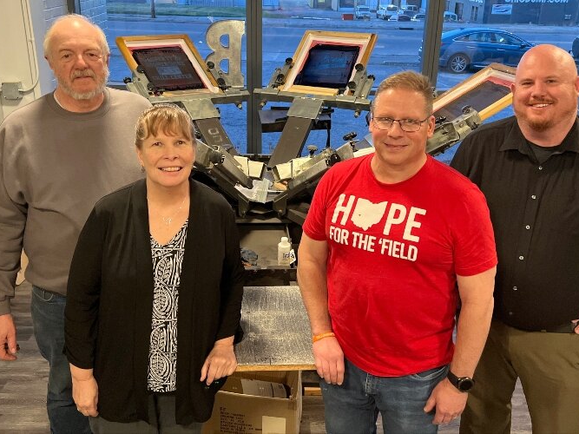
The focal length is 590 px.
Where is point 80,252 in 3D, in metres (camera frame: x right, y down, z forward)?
(-0.54, 0.09, 1.54)

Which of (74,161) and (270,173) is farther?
(270,173)

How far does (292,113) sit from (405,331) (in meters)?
1.76

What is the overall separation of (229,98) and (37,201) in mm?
1479

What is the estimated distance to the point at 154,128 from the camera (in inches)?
59.9

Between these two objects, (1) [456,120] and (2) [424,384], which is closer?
(2) [424,384]

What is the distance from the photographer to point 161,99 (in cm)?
292

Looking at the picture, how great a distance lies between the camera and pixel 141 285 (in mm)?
1539

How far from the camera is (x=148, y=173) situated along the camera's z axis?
1.54 m

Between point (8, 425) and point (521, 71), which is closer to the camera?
point (521, 71)

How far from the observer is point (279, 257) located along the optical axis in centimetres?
247

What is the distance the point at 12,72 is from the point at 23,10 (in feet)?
1.31

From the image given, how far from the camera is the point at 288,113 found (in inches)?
122

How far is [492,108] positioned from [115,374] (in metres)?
1.79

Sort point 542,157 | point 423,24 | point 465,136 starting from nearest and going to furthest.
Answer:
point 542,157
point 465,136
point 423,24

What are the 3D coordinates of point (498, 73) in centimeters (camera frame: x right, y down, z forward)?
(95, -65, 265)

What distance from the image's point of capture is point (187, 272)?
1556 mm

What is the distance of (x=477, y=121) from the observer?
7.76 feet

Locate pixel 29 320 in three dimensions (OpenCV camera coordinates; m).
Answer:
(-1.55, 0.62, 3.53)

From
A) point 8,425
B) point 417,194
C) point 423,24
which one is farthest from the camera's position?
point 423,24

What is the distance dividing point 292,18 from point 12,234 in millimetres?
3716

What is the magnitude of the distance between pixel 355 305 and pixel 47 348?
1128 millimetres

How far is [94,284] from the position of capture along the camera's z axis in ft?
5.08
